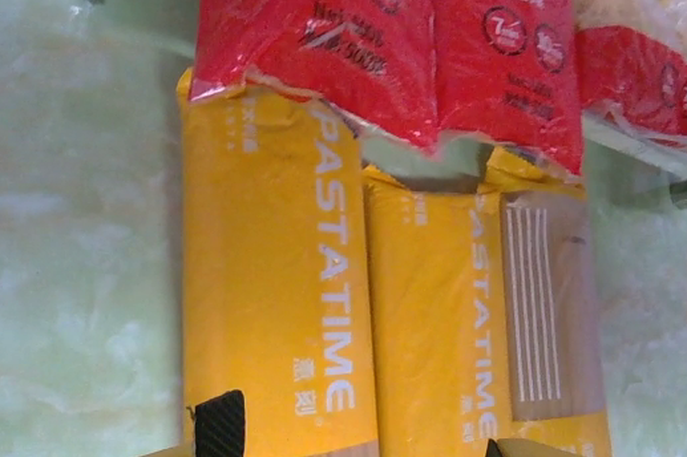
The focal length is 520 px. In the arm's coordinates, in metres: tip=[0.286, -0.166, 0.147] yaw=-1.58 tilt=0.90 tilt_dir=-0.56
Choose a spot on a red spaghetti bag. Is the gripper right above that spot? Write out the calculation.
Red spaghetti bag: at (330, 23)
Spot straight below the gripper: (183, 404)
Error right in the picture ≈ 0.006 m
Error up in the picture ≈ 0.107 m
Picture right, in the arm's axes = (cos(yaw), sin(yaw)) = (cos(-1.58), sin(-1.58)) = (-0.009, -1.000)
Picture up, in the arm's axes = (-sin(yaw), cos(yaw)) = (1.000, -0.009)
Move = error right × picture right + error up × picture up = 0.006 × (-0.009, -1.000) + 0.107 × (1.000, -0.009) = (0.107, -0.007) m
Target = tip + move = (0.286, -0.166) + (0.107, -0.007) = (0.393, -0.173) m
Distance to move = √(0.107² + (-0.007)²) = 0.107 m
Lined up (within 0.02 m)? 0.107 ≥ 0.02, so no
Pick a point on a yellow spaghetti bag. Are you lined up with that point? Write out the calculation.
Yellow spaghetti bag: at (277, 307)
Spot straight below the gripper: (183, 404)
Error right in the picture ≈ 0.028 m
Error up in the picture ≈ 0.037 m
Picture right, in the arm's axes = (cos(yaw), sin(yaw)) = (cos(-1.58), sin(-1.58)) = (-0.009, -1.000)
Picture up, in the arm's axes = (-sin(yaw), cos(yaw)) = (1.000, -0.009)
Move = error right × picture right + error up × picture up = 0.028 × (-0.009, -1.000) + 0.037 × (1.000, -0.009) = (0.037, -0.028) m
Target = tip + move = (0.286, -0.166) + (0.037, -0.028) = (0.323, -0.194) m
Distance to move = √(0.037² + (-0.028)²) = 0.046 m
Lined up (within 0.02 m)? 0.046 ≥ 0.02, so no
